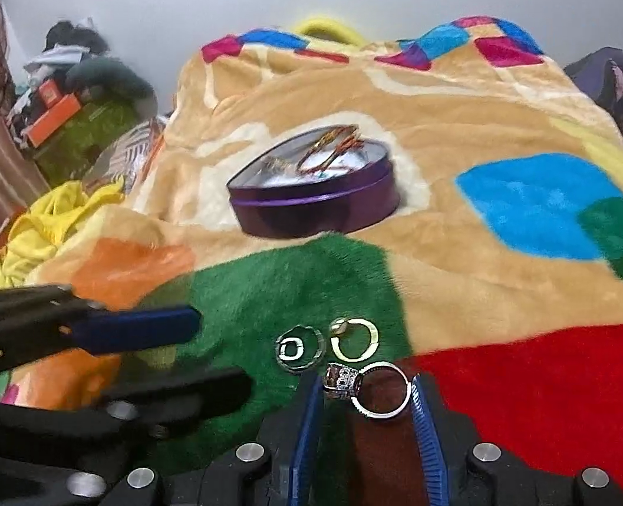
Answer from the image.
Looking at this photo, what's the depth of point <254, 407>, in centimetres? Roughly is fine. 14 centimetres
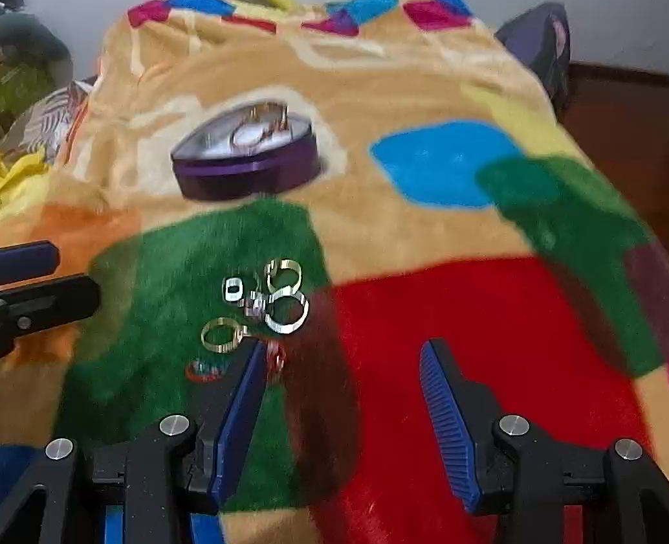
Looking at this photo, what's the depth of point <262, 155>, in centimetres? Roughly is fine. 24 centimetres
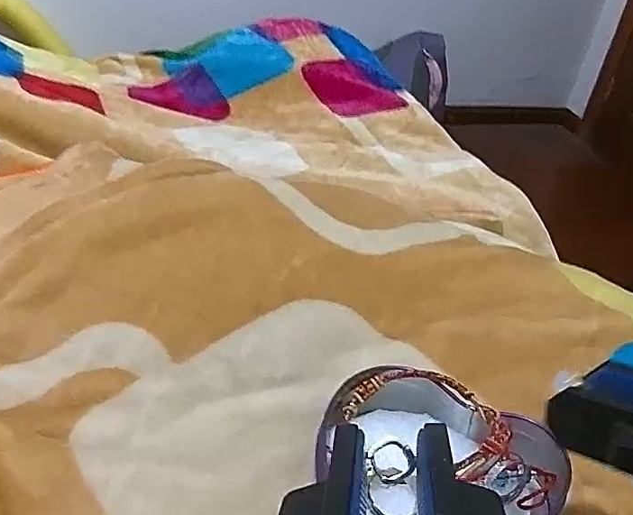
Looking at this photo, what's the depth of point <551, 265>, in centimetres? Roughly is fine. 35 centimetres
